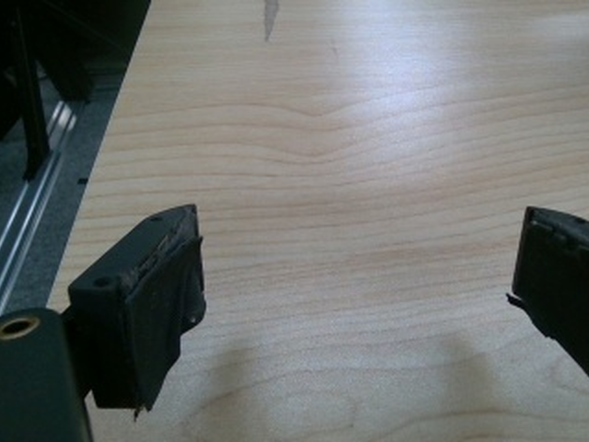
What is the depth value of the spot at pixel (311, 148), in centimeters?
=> 15.2
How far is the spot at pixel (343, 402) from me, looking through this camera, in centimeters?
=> 9.6
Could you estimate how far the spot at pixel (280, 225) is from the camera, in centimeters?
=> 13.0
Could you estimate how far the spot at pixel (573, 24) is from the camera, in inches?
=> 8.1
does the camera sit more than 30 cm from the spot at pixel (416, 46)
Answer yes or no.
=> no
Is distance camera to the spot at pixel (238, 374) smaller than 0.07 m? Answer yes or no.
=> no
